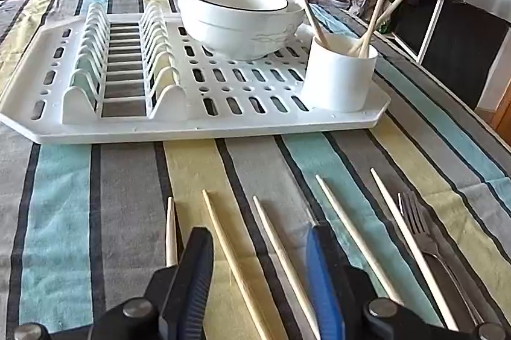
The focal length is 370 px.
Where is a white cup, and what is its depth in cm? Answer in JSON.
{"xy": [338, 79], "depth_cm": 34.3}
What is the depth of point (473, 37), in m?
1.73
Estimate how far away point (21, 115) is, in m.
0.27
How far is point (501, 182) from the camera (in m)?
0.34
